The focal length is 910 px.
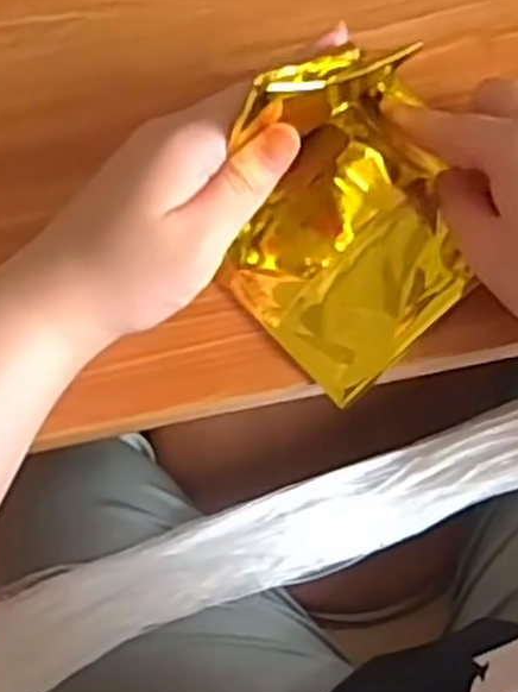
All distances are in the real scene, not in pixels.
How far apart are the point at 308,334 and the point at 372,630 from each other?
0.509m

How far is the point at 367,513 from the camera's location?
59.6cm

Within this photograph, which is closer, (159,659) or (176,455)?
(159,659)

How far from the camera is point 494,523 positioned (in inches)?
24.63

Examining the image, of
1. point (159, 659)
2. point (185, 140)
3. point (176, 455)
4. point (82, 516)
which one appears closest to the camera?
point (185, 140)

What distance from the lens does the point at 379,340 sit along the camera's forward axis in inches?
15.21

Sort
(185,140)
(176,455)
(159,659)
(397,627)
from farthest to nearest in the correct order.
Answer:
(397,627) → (176,455) → (159,659) → (185,140)

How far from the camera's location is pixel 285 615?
2.036 ft

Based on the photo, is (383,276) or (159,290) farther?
(383,276)

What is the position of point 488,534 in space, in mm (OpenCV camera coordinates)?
(162, 133, 624)

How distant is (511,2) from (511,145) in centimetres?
12.3

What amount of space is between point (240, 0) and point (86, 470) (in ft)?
1.086

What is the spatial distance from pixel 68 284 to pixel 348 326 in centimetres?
11.5

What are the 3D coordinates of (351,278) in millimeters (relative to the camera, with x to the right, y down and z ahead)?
(40, -29, 393)

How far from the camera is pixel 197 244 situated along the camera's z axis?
0.349 m

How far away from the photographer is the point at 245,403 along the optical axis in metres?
0.397

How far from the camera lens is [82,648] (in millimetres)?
554

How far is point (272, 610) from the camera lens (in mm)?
616

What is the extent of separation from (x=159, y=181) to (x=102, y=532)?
31.8cm

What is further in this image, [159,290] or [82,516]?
[82,516]

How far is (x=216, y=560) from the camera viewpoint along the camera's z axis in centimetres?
58.3

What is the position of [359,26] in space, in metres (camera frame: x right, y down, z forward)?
(0.048, -0.150, 0.431)

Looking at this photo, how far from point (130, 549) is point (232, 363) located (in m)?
0.228
